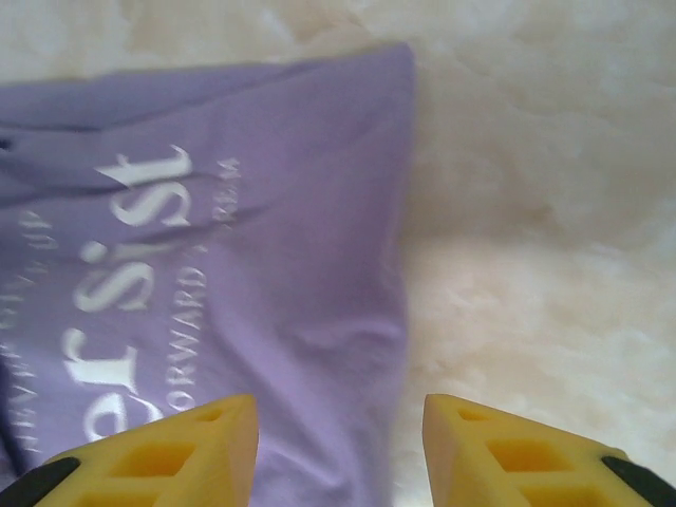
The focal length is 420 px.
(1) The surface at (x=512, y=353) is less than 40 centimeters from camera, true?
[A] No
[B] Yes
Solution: B
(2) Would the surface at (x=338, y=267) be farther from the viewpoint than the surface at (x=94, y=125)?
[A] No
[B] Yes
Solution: A
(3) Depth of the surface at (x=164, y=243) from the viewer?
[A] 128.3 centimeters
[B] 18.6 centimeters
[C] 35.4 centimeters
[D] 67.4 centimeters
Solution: B
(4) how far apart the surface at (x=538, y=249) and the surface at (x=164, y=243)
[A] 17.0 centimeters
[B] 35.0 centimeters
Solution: A
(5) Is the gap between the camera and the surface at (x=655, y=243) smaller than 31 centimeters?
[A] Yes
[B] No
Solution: A
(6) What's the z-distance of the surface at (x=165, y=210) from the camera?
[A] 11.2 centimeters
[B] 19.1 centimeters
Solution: B
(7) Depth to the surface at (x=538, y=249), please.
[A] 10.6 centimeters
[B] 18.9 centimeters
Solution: B
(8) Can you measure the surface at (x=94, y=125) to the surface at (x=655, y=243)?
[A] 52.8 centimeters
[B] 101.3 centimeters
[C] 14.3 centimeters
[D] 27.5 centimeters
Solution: D
